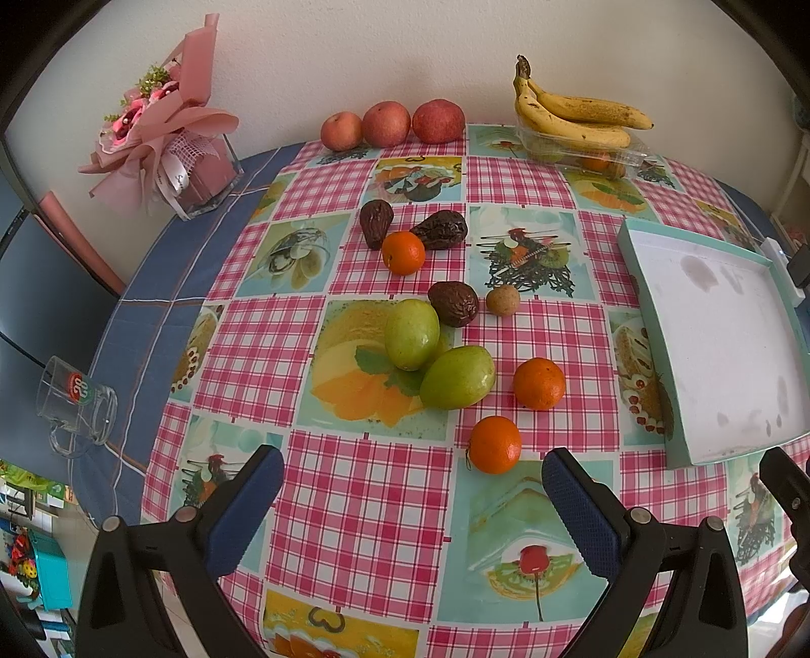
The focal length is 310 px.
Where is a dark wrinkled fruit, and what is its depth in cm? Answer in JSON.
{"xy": [454, 300], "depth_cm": 21.8}
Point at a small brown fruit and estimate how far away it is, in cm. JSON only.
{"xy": [504, 298], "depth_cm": 22.0}
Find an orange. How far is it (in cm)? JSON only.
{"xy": [538, 382], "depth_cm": 18.2}
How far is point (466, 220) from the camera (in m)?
0.29
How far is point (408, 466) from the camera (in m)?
0.20
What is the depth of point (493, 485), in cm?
18.4
